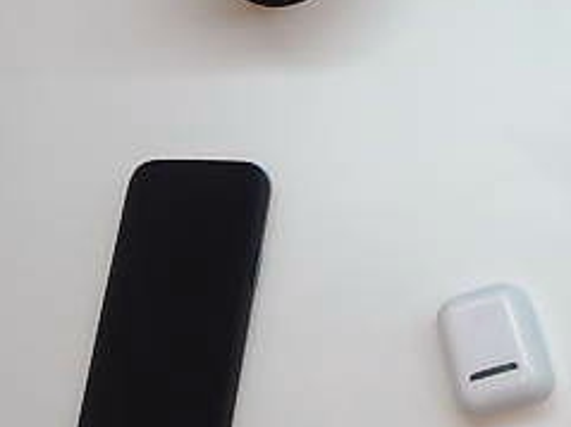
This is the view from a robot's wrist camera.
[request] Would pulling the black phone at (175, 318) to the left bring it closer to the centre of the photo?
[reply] no
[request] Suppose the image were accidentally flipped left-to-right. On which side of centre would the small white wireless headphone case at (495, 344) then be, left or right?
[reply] left
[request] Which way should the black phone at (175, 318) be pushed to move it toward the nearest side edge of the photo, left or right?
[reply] left
